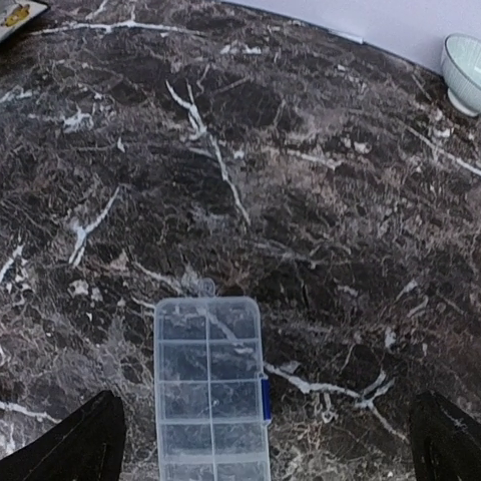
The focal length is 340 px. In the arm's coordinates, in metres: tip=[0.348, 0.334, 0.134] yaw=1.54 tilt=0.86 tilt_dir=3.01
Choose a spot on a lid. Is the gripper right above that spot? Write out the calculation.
Lid: at (211, 406)
Spot straight below the gripper: (245, 397)
Gap right in the picture ≈ -0.021 m
Gap up in the picture ≈ -0.007 m
Picture right, in the arm's axes = (cos(yaw), sin(yaw)) = (cos(1.54), sin(1.54)) = (0.031, 1.000)
Picture up, in the arm's axes = (-sin(yaw), cos(yaw)) = (-1.000, 0.031)
Move = gap right × picture right + gap up × picture up = -0.021 × (0.031, 1.000) + (-0.007) × (-1.000, 0.031) = (0.006, -0.021) m
Target = tip + move = (0.348, 0.334) + (0.006, -0.021) = (0.354, 0.313) m
Distance to move = √(0.006² + (-0.021)²) = 0.022 m
Lined up (within 0.02 m)? 0.022 ≥ 0.02, so no
